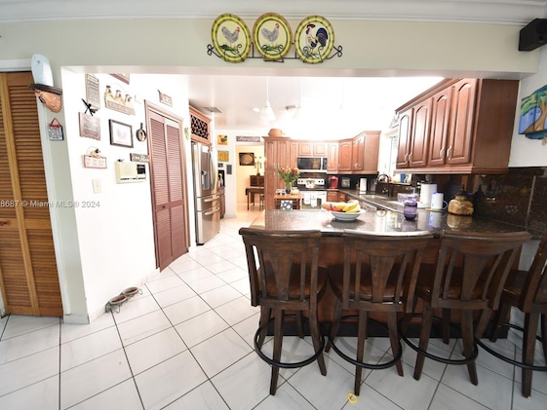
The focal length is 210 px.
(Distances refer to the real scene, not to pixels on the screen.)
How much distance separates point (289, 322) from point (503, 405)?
1.36 meters

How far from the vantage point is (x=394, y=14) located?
1.46m

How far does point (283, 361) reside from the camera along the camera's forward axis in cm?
155

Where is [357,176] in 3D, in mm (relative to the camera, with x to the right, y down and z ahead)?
(2344, -781, 5746)

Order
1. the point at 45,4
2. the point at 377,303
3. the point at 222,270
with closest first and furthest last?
the point at 377,303
the point at 45,4
the point at 222,270

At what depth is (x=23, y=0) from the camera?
1.61 metres

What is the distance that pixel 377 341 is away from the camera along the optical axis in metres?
1.68

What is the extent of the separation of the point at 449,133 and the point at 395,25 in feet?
3.64

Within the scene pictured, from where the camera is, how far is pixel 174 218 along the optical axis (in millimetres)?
3279

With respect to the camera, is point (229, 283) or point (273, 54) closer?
point (273, 54)

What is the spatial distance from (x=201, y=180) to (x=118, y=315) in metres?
2.27

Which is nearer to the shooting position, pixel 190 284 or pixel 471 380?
pixel 471 380

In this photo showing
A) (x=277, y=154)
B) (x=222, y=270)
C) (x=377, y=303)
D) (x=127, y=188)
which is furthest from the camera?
(x=277, y=154)

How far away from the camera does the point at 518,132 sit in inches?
63.5

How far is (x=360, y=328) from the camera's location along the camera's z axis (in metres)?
1.24

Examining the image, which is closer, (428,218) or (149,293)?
(428,218)

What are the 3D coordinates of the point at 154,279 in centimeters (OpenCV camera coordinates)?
(-147, 93, 279)

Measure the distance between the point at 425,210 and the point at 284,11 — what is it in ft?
7.78

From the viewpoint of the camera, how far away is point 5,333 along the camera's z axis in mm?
1869

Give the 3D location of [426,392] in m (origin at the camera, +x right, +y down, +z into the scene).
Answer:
(0.95, 1.16, 1.26)

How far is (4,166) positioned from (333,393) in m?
3.00

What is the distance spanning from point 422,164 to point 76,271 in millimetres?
3543

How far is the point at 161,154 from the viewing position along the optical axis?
116 inches
